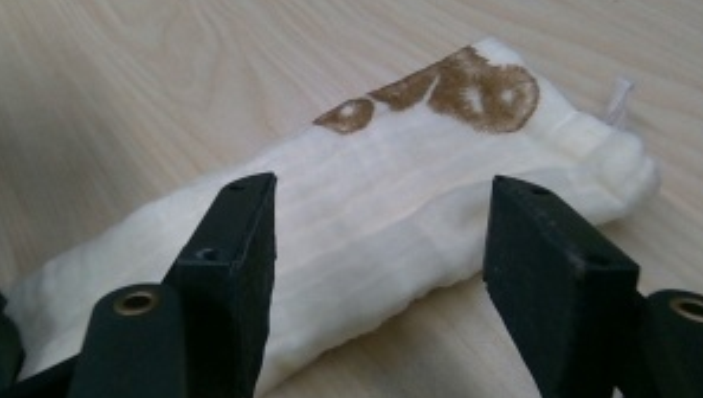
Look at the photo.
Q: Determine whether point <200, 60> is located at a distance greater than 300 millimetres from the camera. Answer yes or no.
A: no
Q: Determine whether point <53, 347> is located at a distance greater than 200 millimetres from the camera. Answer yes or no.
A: no
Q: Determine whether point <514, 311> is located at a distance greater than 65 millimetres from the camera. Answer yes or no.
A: yes
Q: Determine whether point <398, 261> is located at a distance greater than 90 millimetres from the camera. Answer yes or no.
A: yes
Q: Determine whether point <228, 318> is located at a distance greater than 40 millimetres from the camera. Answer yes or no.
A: yes
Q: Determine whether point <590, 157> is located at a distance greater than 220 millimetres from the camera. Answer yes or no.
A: no
